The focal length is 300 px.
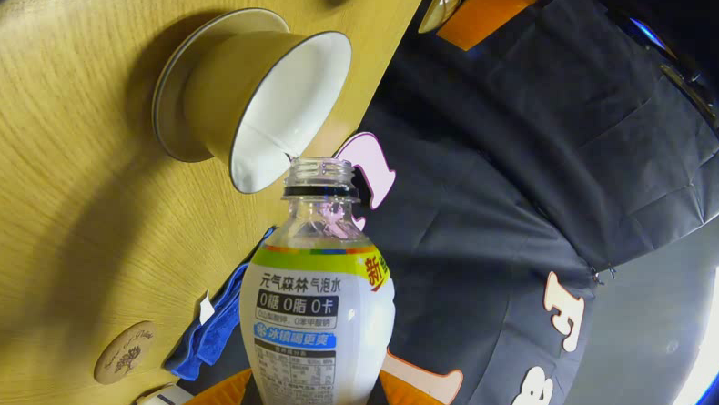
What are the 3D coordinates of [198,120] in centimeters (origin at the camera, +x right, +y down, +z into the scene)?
(-6.3, -4.0, 10.1)

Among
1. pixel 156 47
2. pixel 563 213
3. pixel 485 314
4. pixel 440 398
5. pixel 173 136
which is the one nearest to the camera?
pixel 156 47

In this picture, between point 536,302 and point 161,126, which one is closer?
point 161,126

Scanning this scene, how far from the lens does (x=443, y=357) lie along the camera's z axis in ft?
2.233

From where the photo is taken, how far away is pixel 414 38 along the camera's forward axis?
2.472ft

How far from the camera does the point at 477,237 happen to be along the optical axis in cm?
98.6

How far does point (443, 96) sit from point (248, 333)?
101.0 cm

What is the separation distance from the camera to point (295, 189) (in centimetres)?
11.0

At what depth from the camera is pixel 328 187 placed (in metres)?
0.109

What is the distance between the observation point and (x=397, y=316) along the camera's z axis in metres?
0.744

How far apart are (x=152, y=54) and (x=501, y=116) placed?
3.430ft

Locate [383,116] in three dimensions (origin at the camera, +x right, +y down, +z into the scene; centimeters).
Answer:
(9.7, -36.3, 104.4)

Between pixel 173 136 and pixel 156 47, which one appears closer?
pixel 156 47

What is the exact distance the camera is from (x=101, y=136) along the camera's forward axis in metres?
0.084

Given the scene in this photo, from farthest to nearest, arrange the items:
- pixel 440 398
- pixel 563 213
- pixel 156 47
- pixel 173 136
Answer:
pixel 563 213
pixel 440 398
pixel 173 136
pixel 156 47

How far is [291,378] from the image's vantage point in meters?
0.084

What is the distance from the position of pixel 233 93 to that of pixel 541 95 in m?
1.028

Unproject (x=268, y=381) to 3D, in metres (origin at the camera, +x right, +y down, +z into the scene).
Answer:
(-0.033, 0.078, 0.088)

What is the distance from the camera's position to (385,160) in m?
1.005

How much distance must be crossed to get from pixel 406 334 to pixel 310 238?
2.426 feet

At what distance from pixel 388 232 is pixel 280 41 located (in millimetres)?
851

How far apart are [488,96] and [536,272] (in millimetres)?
761

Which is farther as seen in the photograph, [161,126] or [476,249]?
[476,249]
